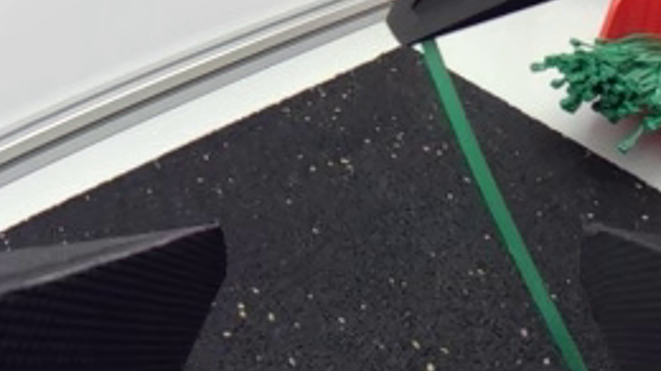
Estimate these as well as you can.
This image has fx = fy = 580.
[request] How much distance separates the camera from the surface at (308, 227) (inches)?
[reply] The camera is 17.4 inches from the surface at (308, 227).
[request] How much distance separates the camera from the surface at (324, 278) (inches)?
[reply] The camera is 16.0 inches from the surface at (324, 278).
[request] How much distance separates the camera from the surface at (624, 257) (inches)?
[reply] The camera is 3.3 inches from the surface at (624, 257).
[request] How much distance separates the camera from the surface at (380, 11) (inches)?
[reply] The camera is 27.7 inches from the surface at (380, 11).
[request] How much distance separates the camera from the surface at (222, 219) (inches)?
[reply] The camera is 17.9 inches from the surface at (222, 219).
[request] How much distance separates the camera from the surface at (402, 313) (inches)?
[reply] The camera is 14.9 inches from the surface at (402, 313).
